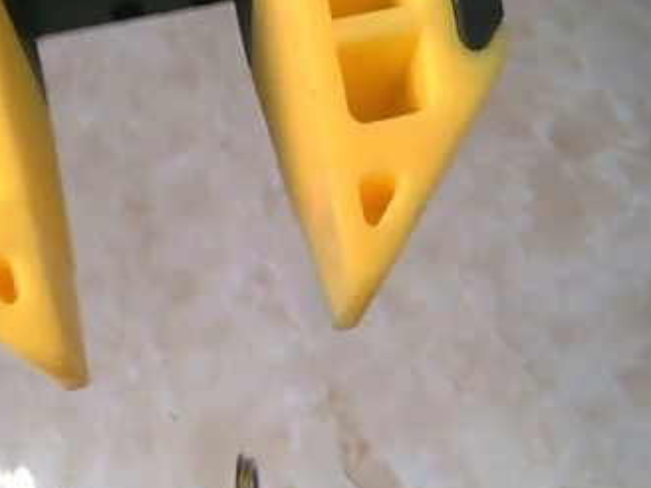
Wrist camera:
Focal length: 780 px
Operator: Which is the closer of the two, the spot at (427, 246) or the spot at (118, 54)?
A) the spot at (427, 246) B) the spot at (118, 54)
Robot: A) the spot at (427, 246)
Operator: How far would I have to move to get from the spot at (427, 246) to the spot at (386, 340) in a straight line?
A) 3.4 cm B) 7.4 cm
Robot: B) 7.4 cm
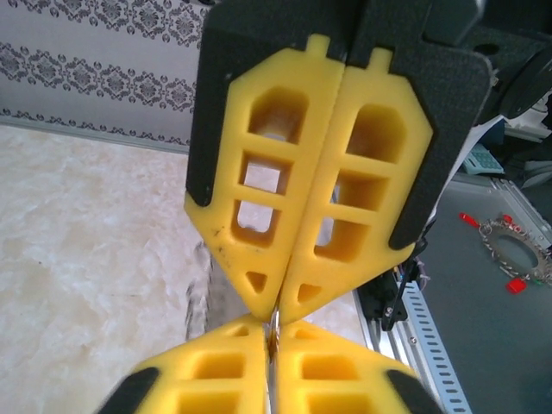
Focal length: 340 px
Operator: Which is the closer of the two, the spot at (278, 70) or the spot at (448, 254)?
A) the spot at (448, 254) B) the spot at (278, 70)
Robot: B) the spot at (278, 70)
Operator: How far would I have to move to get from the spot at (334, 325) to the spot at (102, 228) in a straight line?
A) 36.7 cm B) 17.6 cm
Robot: A) 36.7 cm
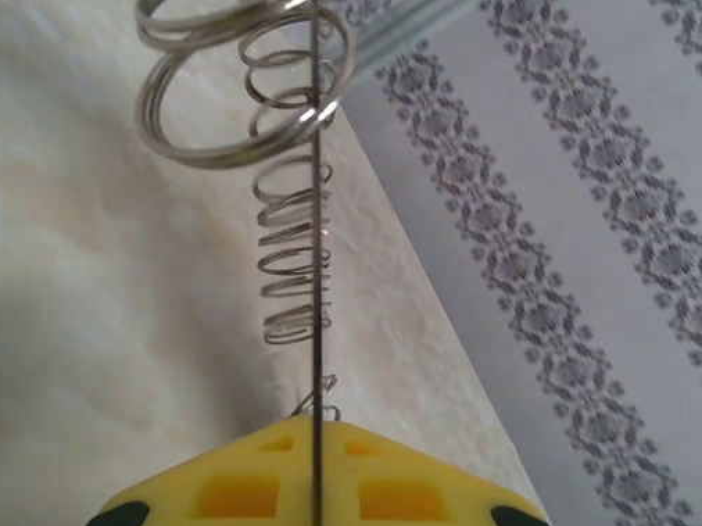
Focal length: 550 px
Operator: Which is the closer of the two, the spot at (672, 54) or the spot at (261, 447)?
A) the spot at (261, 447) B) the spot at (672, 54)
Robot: A) the spot at (261, 447)
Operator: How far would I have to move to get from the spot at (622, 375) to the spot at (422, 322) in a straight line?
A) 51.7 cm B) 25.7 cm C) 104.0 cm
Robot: B) 25.7 cm
